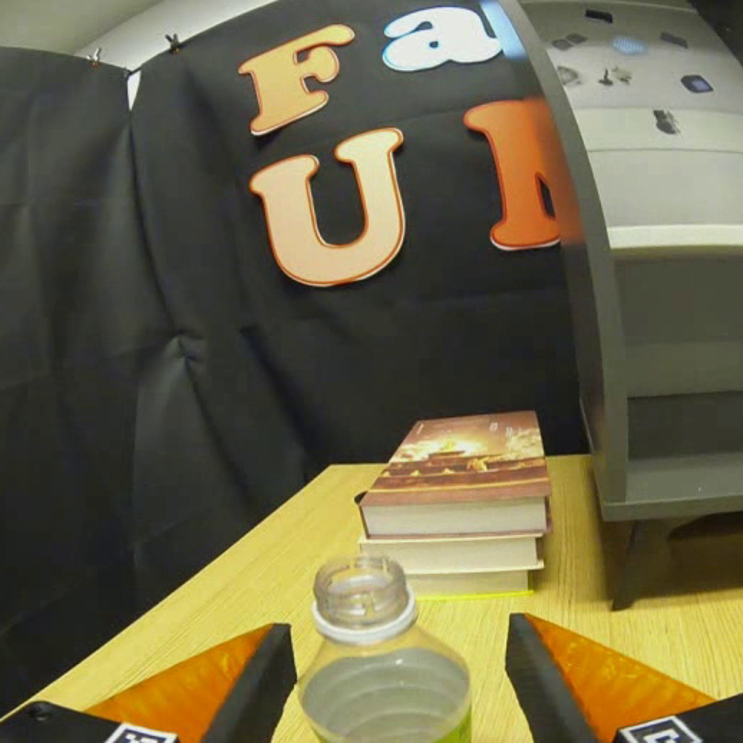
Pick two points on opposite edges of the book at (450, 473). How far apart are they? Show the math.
Physical span ≈ 16.6 cm
Opposite edges: (377, 475), (546, 472)
Span in pixels = √((546 - 377)² + (475 - 472)²) = 169 px
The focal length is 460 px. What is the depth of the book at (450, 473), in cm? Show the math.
Depth = focal length × physical span / span in pixels = 460 × 16.6 / 169 = 45.2 cm
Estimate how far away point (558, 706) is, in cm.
8.4
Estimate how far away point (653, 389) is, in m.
0.488
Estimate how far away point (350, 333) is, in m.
0.782
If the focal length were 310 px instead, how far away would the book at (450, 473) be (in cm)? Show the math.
Depth = focal length × physical span / span in pixels = 310 × 16.6 / 169 = 30.4 cm
